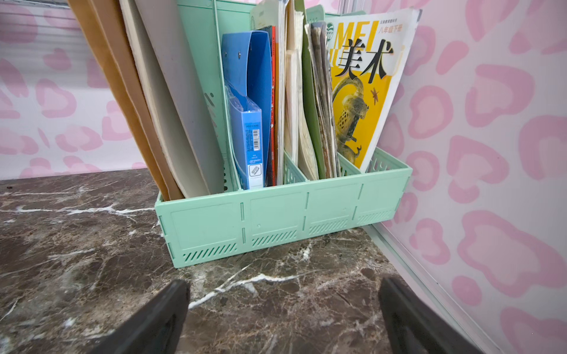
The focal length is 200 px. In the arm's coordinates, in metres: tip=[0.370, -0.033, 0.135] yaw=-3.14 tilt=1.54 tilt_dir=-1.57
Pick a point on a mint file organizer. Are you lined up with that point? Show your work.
Mint file organizer: pixel (276, 220)
Where the gripper would land if lowered vertically: below the image
Error right in the image: about -0.006 m
Error up in the image: about 0.135 m
Image right, in the arm's axes = (cos(yaw), sin(yaw)) = (cos(-3.14), sin(-3.14)) = (-1.000, -0.002)
Image up, in the arm's axes = (-sin(yaw), cos(yaw)) = (0.002, -1.000)
Move = error right * image right + error up * image up = -0.006 * (-1.000, -0.002) + 0.135 * (0.002, -1.000) = (0.006, -0.135) m
New position = tip + move = (0.370, -0.033) + (0.006, -0.135) = (0.376, -0.168) m
Length of the move = sqrt(0.006^2 + (-0.135)^2) = 0.135 m
Lined up (within 0.02 m)? 0.135 >= 0.02, so no
